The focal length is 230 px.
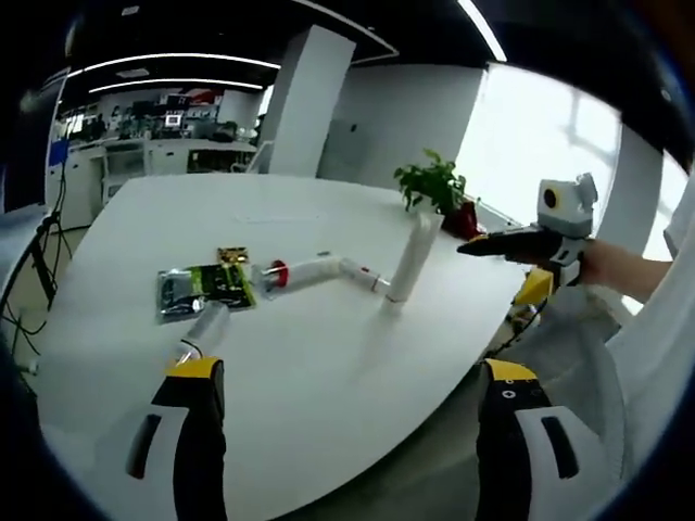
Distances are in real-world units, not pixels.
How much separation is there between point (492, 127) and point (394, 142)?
4.423 ft

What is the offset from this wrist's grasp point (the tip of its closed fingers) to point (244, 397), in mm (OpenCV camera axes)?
(-113, 98, 72)

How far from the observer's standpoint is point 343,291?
0.42 meters

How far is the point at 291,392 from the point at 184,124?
5421 mm

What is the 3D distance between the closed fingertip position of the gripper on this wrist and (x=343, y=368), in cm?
17.4

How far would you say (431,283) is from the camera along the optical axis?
54.4 centimetres

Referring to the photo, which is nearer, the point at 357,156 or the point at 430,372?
the point at 430,372

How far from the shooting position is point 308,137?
108.48 inches

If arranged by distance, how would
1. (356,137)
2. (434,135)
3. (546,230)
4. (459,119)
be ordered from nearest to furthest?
(546,230) → (459,119) → (434,135) → (356,137)

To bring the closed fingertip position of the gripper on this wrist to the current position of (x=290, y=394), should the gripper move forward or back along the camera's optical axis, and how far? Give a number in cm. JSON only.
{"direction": "forward", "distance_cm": 9.5}

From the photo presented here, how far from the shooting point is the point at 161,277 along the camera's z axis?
28.9 centimetres

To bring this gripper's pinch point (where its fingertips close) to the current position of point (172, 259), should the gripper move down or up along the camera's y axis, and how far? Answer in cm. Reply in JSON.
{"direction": "up", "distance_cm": 5.1}

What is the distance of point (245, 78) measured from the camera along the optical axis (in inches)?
152.01

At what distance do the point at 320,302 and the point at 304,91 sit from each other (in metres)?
2.97

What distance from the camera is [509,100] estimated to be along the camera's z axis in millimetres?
1601

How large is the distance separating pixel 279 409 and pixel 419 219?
0.30 meters

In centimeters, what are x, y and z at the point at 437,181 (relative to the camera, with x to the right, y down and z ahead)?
(39.6, -36.6, 97.8)

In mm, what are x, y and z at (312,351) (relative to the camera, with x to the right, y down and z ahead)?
(-53, 120, 285)

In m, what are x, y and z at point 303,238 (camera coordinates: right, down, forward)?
(-0.121, -0.055, 0.564)

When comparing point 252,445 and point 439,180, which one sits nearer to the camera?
point 252,445

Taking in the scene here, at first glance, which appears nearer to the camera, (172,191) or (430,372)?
(430,372)

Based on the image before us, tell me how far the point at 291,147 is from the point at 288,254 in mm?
2733

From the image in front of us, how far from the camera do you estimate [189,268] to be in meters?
0.33

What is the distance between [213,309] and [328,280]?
23.0 cm

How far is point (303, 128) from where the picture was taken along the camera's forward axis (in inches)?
103.38

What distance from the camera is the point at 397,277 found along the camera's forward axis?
14.36 inches

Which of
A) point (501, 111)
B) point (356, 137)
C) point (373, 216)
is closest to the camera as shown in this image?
point (373, 216)
